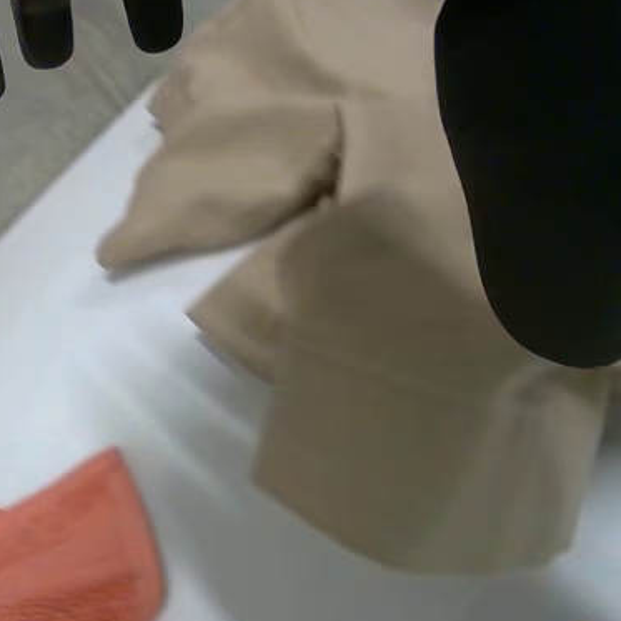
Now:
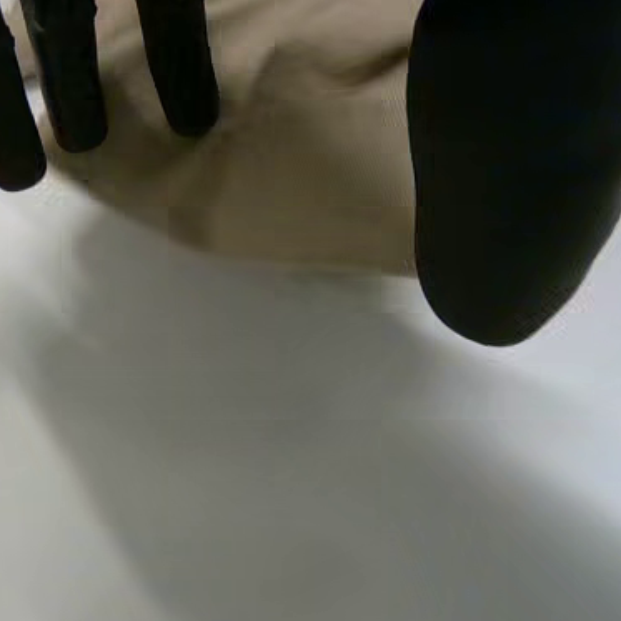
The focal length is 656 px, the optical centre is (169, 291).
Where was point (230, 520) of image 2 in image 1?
out of view
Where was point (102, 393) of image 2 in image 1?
[278, 585]
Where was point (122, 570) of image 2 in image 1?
out of view
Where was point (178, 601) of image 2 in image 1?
out of view
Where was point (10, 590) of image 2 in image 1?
out of view
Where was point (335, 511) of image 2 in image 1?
out of view
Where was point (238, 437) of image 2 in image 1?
out of view
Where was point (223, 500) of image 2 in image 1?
out of view
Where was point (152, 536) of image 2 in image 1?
out of view
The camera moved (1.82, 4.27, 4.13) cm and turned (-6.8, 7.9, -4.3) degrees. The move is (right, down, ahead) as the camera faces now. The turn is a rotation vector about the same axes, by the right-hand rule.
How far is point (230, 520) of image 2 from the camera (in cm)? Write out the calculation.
Match in image 1: out of view, so can't triangulate
Depth ~ 14.5 cm
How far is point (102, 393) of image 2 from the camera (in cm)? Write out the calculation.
Match in image 1: (278, 585)
Lens distortion: small
Corrected for the turn = (278, 585) rotated by (6.8, -7.9, 4.3) degrees = (166, 497)
Parallax in y = 497 - 393 = 104 px
Pixels from centre = 497 - 291 = 206 px
Depth = (focal length * move down - pixels from centre * move ahead) / parallax = (656 * 4.27 - 206 * 4.13) / 104 = (2801.12 - 850.78) / 104 = 1950.34 / 104 = 18.8 cm
